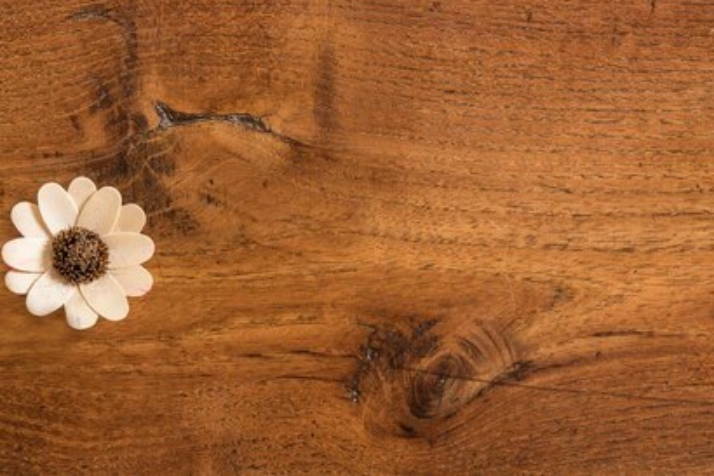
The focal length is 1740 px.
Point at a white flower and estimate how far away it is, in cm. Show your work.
Position in the image: (79, 253)
Opposite edges: (14, 224), (152, 278)
Apparent span = sqrt((152 - 14)^2 + (278 - 224)^2) = 148 px
Actual span ≈ 4.1 cm
Distance from the camera = focal length * actual span / apparent span = 1740 * 4.1 / 148 = 48.2 cm
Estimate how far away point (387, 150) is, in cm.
49.1
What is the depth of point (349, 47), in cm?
49.0
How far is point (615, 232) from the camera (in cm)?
49.5
